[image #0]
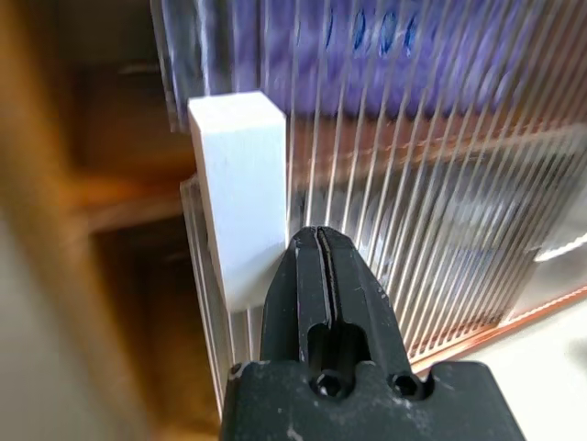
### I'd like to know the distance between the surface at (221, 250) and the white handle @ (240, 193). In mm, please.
17

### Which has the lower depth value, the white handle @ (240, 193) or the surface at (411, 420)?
surface at (411, 420)

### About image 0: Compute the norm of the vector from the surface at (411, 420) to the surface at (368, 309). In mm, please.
22

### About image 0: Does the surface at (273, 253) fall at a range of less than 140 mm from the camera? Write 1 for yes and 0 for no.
1

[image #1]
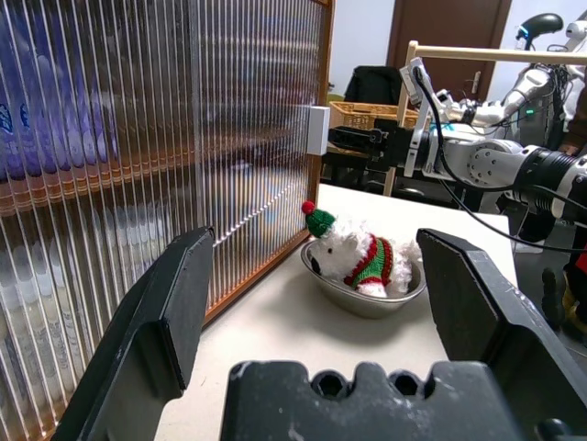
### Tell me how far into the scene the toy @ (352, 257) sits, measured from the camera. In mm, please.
400

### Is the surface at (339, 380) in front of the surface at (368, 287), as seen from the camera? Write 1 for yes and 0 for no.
1

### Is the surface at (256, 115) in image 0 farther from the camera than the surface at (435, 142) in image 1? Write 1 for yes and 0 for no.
0

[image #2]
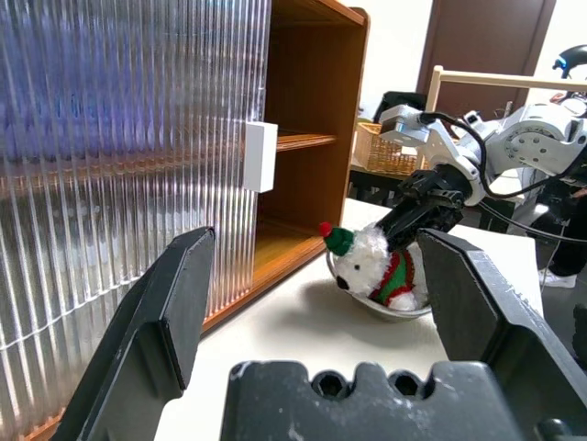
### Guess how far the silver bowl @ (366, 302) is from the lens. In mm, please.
393

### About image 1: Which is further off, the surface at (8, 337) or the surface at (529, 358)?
surface at (8, 337)

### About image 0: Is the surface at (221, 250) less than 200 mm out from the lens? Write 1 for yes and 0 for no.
1

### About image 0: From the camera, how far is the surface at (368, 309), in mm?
73

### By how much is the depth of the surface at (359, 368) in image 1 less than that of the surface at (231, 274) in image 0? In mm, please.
38

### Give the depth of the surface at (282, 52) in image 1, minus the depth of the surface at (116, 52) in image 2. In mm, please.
170

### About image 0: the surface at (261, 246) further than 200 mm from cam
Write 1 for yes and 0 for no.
0

